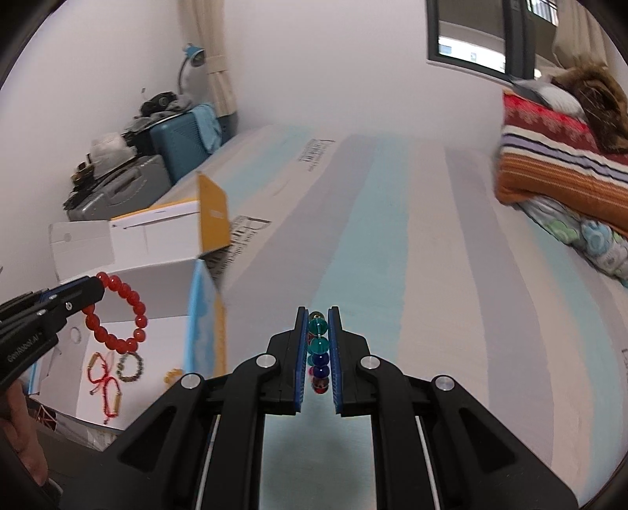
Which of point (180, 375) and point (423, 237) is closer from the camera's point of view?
point (180, 375)

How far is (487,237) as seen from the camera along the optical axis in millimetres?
516

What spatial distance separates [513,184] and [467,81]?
1.790ft

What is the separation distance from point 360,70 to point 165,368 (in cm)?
120.6

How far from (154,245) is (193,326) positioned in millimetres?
383

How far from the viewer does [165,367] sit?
0.286m

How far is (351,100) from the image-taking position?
3.065 ft

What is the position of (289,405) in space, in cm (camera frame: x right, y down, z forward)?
(-0.9, 4.3, 6.0)

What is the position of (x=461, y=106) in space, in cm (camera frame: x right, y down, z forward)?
(62.7, -66.3, 78.6)

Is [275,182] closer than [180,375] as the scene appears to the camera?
No

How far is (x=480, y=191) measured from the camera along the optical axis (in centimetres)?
68.5

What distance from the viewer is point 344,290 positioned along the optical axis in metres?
0.409

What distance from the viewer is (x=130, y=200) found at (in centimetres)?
67.5

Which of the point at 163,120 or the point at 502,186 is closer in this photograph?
the point at 502,186

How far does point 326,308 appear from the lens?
38.1 cm

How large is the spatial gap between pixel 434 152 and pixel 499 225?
0.468 m

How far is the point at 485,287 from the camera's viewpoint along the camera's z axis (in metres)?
0.394

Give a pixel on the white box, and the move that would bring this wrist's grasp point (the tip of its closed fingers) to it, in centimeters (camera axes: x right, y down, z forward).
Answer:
(157,337), offset (-27.6, 10.3, 19.5)

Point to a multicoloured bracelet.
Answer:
(319,345)
